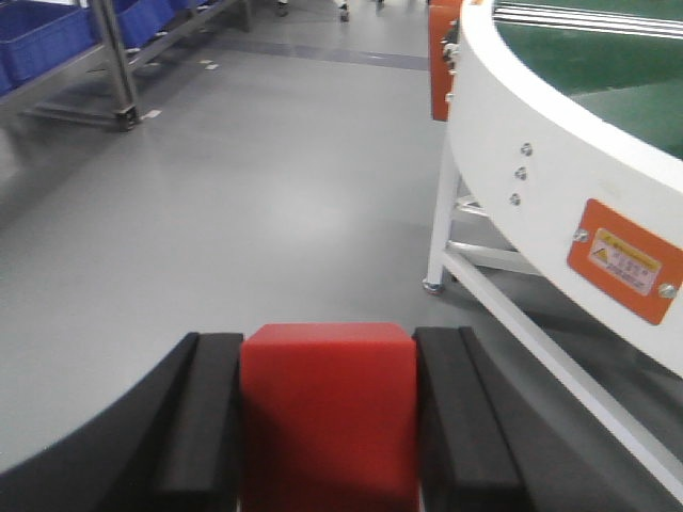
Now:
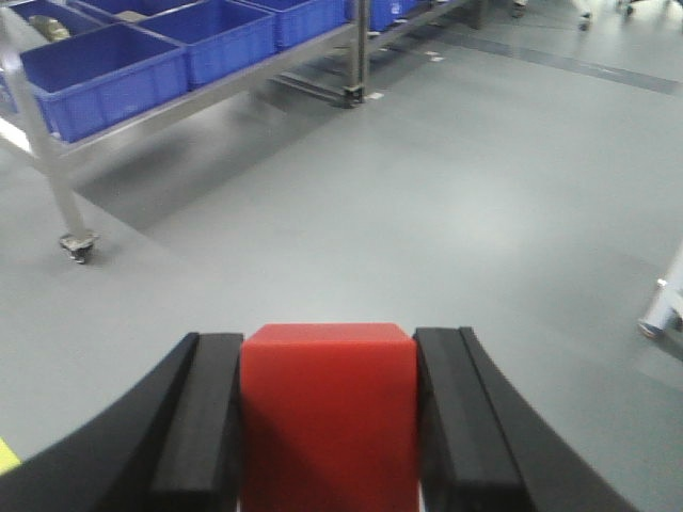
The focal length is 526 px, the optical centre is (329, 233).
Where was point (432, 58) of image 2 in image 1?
[207, 66]
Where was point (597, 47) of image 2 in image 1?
[359, 35]
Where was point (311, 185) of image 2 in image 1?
[92, 223]
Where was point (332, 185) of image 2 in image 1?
[117, 217]
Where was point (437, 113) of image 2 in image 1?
[219, 121]
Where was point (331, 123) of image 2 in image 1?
[108, 150]
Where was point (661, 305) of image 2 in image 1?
[435, 264]
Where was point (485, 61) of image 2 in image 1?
[260, 62]
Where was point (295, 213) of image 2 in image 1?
[77, 259]
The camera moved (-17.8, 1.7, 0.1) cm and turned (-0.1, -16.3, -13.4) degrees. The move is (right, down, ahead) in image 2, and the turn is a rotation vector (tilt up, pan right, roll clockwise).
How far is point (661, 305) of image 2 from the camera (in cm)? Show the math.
Match in image 1: (435, 264)
Lens distortion: small
Corrected for the turn = (435, 264) rotated by (0.1, 16.3, 13.4) degrees = (592, 311)
Parallax in x = 592 - 661 = -69 px
Pixels from centre = 592 - 329 = 263 px
Depth = (focal length * move right - pixels from centre * move ahead) / parallax = (526 * (-17.8) - 263 * 0.1) / (-69) = (-9362.8 - 26.3) / (-69) = -9389.1 / (-69) = 136.1 cm
